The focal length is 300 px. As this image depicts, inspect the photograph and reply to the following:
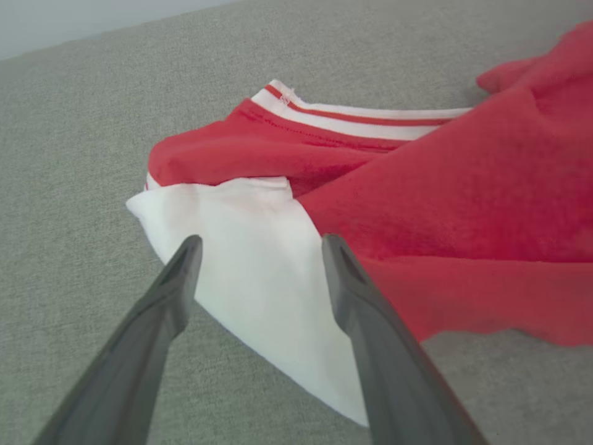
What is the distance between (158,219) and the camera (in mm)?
127

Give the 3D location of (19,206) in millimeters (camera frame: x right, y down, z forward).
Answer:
(-167, -10, 159)

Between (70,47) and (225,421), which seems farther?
(70,47)

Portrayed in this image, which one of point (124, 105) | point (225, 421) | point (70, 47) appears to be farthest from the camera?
point (70, 47)

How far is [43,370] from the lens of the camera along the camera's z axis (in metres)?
0.124

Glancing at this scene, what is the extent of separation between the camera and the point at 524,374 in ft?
0.432

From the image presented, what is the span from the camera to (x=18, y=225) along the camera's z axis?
0.505 ft

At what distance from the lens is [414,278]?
0.393ft

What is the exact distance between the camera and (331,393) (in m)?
0.118

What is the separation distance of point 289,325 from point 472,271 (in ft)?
0.241

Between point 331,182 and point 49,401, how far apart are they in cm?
16.5

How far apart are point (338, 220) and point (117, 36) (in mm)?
254

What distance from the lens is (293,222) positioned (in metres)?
0.132

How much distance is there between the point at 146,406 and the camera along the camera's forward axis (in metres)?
0.061

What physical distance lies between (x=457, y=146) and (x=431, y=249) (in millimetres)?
41

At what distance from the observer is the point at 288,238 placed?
0.425ft

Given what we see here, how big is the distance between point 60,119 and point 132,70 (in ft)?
0.206

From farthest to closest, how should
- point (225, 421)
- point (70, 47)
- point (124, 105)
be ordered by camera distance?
1. point (70, 47)
2. point (124, 105)
3. point (225, 421)

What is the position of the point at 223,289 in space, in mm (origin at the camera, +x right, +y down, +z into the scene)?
(-31, 29, 126)

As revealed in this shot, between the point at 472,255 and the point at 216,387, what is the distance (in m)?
0.120

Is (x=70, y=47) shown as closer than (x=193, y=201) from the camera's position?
No

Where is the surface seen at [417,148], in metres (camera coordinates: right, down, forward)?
(0.048, -0.030, 0.126)
